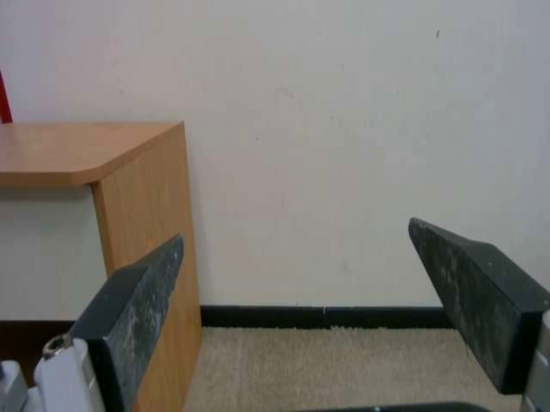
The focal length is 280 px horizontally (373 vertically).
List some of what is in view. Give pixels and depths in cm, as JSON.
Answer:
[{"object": "wall", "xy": [343, 143], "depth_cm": 65.3}]

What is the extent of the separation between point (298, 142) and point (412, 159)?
0.886 feet

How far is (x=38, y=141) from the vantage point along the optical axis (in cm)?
45.5

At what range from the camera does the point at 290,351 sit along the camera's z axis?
0.731m

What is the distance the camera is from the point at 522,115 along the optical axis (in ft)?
2.060

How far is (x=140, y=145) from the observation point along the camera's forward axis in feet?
1.386

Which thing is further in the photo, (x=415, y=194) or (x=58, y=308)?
(x=415, y=194)

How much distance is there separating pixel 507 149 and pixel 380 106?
12.39 inches

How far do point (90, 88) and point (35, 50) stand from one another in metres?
0.124

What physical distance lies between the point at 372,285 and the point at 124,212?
2.026ft

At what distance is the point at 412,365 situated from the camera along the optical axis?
0.694m

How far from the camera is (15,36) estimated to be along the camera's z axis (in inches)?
23.75

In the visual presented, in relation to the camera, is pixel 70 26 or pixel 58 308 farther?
pixel 70 26

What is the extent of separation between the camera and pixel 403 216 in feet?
2.292

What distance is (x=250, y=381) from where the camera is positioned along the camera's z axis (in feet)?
2.166

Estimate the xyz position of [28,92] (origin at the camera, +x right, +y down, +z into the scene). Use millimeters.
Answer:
(-568, -195, 633)

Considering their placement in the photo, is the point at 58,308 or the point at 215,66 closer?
the point at 58,308

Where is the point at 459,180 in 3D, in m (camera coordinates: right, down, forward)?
(0.440, -0.046, 0.671)
